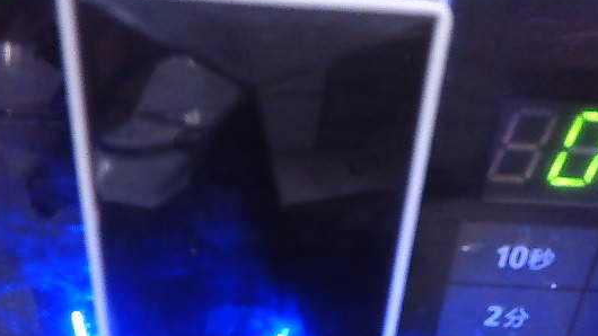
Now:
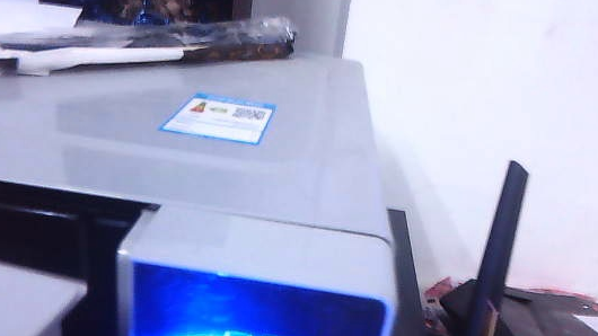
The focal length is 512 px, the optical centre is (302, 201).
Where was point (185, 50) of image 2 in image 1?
out of view
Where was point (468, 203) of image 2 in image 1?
hidden
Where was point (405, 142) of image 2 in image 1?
hidden
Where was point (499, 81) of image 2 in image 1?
out of view
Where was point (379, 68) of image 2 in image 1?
out of view
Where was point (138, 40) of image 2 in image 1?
out of view
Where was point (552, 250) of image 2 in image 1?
out of view
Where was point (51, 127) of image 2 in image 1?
out of view
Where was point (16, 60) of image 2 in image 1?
out of view
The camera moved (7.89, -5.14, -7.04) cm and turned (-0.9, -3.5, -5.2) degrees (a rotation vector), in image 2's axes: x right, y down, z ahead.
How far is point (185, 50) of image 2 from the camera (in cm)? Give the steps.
Same point in image 1: out of view, so can't triangulate
Depth ≈ 32.8 cm
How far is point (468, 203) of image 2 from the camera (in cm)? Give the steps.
Same point in image 1: hidden, so can't triangulate
Depth ≈ 60.4 cm
